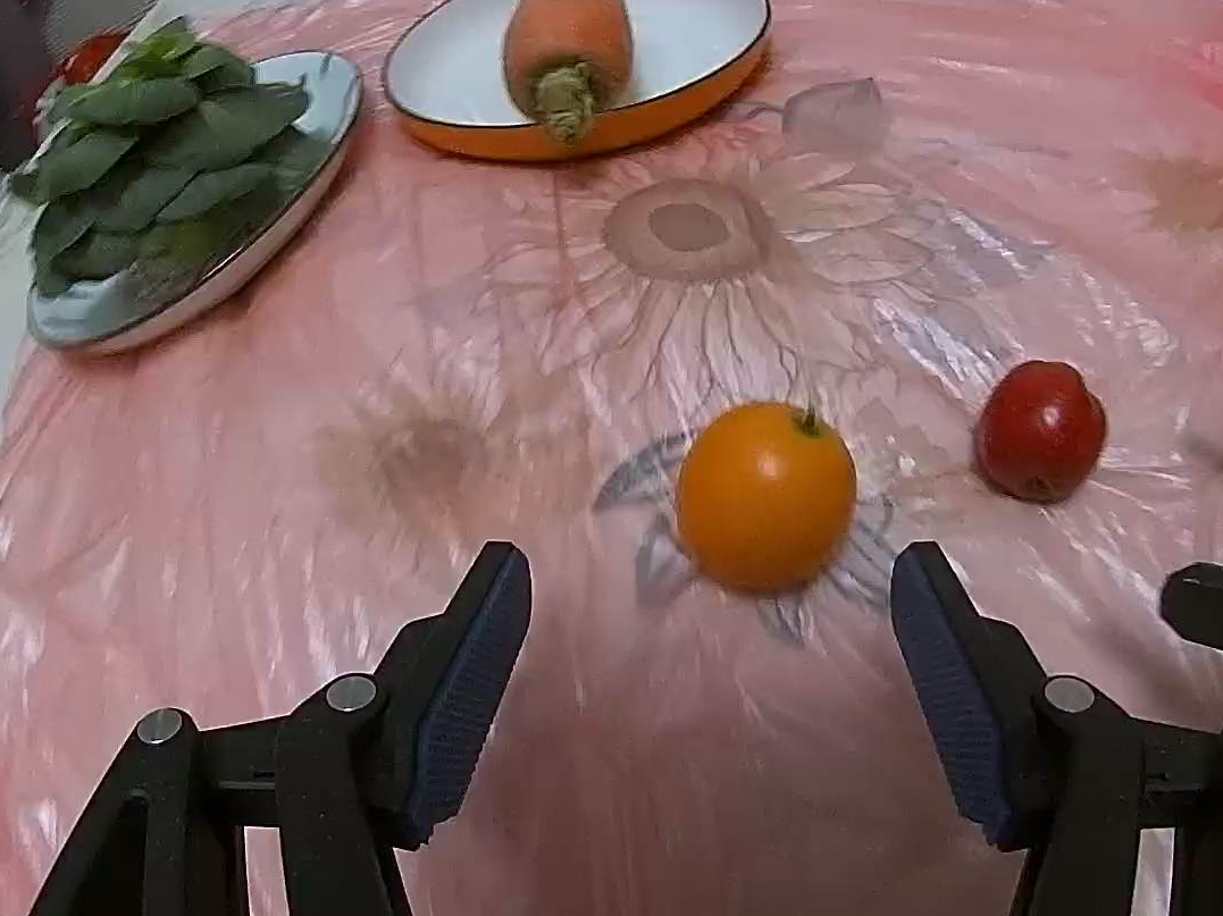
Which side of centre would the metal plate at 320,143 appear on in a copy of this photo wrongly mirrored left-to-right once, left or right? Right
Calling sorted(objects, key=lambda o: o.y) on pixel coordinates with y pointing down, which is last, the carrot or the orange at 765,495? The orange
Switching sharp focus from the orange at 765,495 to the carrot, should the focus distance move nearer or farther? Farther
Leave the rightmost of the two items and take the other. Which one gets taken, the orange at 765,495 or the carrot? The carrot
If a portrait-mode effect kept the foreground crisp and blurred the background, which of the carrot or the orange at 765,495 would end up sharper? The orange
